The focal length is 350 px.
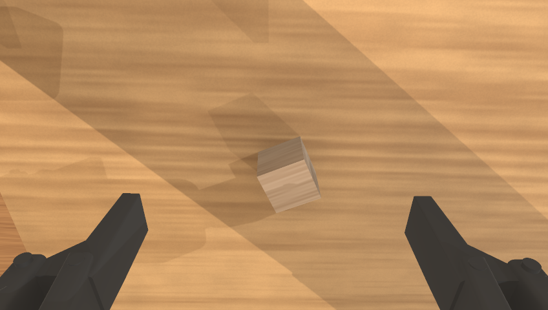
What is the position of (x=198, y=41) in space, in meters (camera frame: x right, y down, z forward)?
(-0.035, -0.052, 0.159)

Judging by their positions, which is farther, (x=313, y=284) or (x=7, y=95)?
(x=313, y=284)

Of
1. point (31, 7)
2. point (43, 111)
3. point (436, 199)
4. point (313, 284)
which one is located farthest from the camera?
point (313, 284)

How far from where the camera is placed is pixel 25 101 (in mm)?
172

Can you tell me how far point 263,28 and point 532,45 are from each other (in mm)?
126

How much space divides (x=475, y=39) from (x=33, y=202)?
9.92 inches

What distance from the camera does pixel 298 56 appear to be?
16.3cm

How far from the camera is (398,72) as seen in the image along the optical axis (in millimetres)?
167

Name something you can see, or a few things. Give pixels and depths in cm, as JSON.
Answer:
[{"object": "cube", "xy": [287, 175], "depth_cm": 16.7}]

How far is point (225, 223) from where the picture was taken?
0.213 m

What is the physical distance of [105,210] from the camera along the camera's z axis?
8.15 inches

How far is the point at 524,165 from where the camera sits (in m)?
0.195

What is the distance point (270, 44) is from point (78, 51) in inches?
3.51

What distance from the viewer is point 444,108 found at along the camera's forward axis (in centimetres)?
17.7

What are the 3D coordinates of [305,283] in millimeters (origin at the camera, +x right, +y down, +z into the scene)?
(22, 89, 241)

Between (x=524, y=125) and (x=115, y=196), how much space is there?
0.229 meters

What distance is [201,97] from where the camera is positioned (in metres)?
0.172
